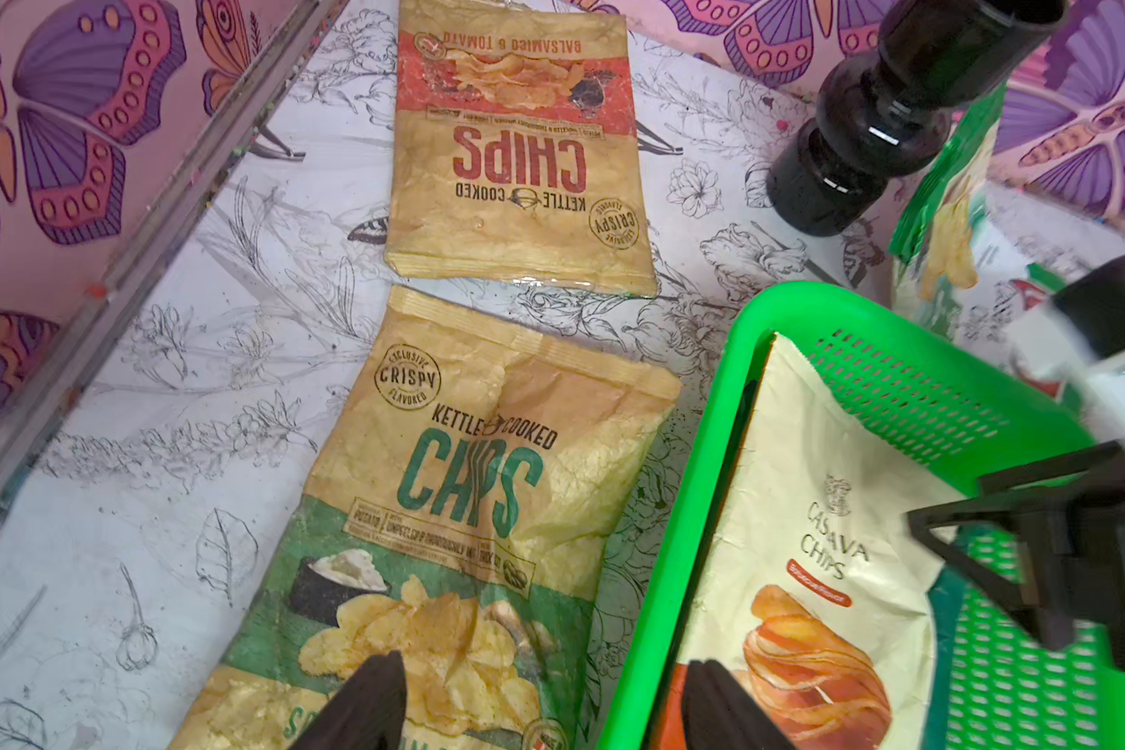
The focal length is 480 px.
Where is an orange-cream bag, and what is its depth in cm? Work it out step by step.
Pixel: (519, 194)
Endpoints: (395, 138), (638, 152)
Span in the image = √((638 - 395)² + (152 - 138)²) = 243 px
Physical span ≈ 20.3 cm
Distance = focal length · physical span / span in the image = 480 · 20.3 / 243 = 40.1 cm
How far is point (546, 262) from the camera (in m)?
0.37
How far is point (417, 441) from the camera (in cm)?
31.6
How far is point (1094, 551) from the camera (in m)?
0.18
